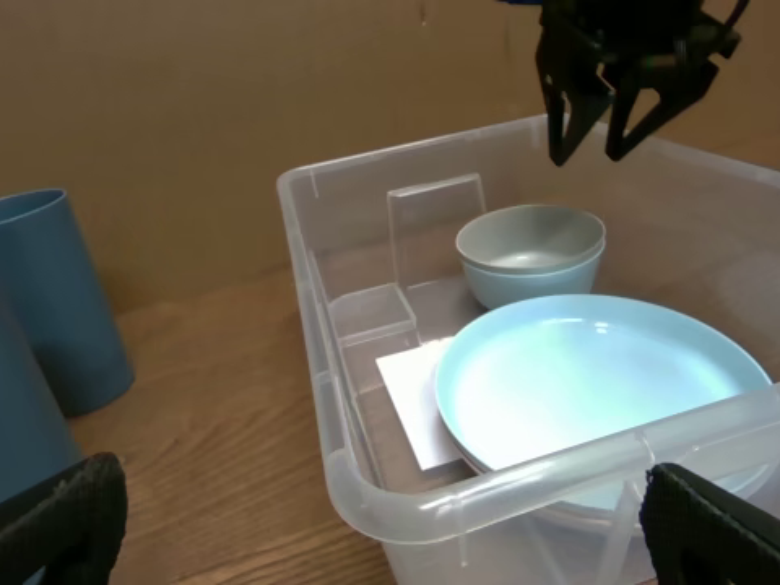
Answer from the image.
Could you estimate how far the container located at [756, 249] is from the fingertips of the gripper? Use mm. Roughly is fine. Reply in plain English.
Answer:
The distance separating the container located at [756, 249] from the fingertips is 311 millimetres.
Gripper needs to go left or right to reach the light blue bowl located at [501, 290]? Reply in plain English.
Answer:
To grasp the light blue bowl located at [501, 290], the jaws have to slide right.
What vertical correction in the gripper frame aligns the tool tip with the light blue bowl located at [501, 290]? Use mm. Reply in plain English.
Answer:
The up/down move of the end effector in its own frame that lines it up with the light blue bowl located at [501, 290] is 97 millimetres down.
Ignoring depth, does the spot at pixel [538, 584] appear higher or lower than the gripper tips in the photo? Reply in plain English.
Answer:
The spot at pixel [538, 584] is lower in the photo.
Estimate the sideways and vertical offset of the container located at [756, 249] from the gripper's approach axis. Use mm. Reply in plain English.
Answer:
To line the gripper up with the container located at [756, 249] in its own frame, it should move 217 millimetres right and 40 millimetres down.
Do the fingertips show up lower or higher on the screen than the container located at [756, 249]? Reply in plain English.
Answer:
In the camera image, the fingertips appear lower than the container located at [756, 249].
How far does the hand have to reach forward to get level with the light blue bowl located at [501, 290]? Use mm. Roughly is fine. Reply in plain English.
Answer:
The remaining forward travel before the fingers are even with the light blue bowl located at [501, 290] is 280 millimetres.
